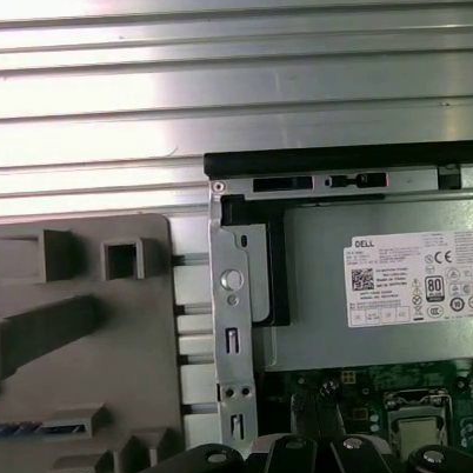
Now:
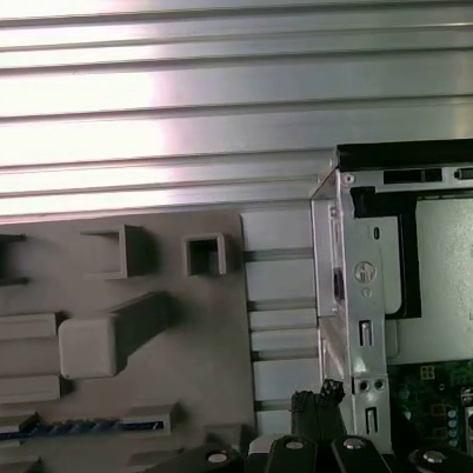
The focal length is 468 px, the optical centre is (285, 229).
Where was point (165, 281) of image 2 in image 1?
[90, 286]
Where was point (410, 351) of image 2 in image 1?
[286, 358]
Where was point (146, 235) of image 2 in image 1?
[73, 240]
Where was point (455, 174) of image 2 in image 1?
[326, 182]
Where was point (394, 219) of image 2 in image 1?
[262, 227]
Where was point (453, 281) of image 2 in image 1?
[329, 289]
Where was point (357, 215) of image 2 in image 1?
[223, 224]
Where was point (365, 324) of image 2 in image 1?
[231, 331]
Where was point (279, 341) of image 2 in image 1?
[206, 345]
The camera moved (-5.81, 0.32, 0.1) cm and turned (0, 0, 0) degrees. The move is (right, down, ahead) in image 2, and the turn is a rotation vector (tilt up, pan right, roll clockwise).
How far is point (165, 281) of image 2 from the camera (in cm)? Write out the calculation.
Match in image 1: (90, 286)
Lens distortion: small
Without the rotation = (90, 286) rotated by (0, 0, 0) degrees = (90, 286)
Disparity in x = 90 - 165 = -75 px
Pixels from centre = 90 - 285 = -195 px
Depth = (focal length * move right - pixels from centre * move ahead) / disparity = (468 * (-5.81) - (-195) * 0.1) / (-75) = (-2719.08 - (-19.5)) / (-75) = -2699.58 / (-75) = 36.0 cm
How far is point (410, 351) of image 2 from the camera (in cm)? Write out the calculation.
Match in image 1: (286, 358)
Lens distortion: small
Without the rotation = (286, 358) rotated by (0, 0, 0) degrees = (286, 358)
Disparity in x = 286 - 410 = -124 px
Pixels from centre = 286 - 285 = 1 px
Depth = (focal length * move right - pixels from centre * move ahead) / disparity = (468 * (-5.81) - 1 * 0.1) / (-124) = (-2719.08 - 0.1) / (-124) = -2719.18 / (-124) = 21.9 cm
